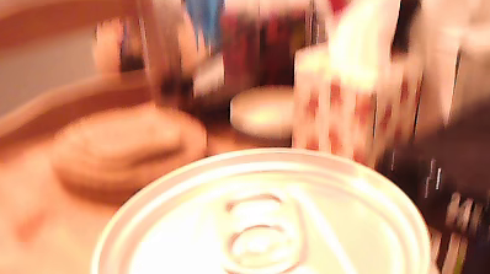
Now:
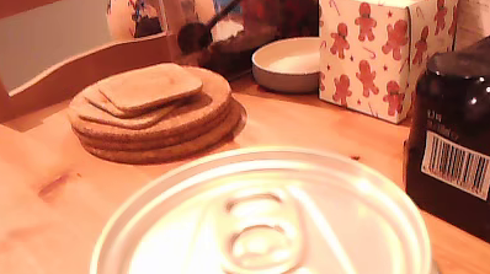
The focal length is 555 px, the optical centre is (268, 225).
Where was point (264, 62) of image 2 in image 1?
[241, 108]
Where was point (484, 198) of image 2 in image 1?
hidden
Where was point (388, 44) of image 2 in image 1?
[355, 113]
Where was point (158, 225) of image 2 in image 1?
moved
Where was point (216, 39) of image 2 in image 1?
[196, 87]
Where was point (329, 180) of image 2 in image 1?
moved
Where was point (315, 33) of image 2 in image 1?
[292, 85]
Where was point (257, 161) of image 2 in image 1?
moved
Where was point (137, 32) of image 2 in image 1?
[121, 65]
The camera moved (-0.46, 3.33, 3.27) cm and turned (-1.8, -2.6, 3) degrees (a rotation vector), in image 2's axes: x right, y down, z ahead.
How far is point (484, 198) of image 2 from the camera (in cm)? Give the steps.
Match in image 1: hidden, so can't triangulate
Depth by eye ≈ 41.3 cm
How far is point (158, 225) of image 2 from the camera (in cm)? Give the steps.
Match in image 1: it moved, so can't triangulate
Depth by eye ≈ 9.5 cm
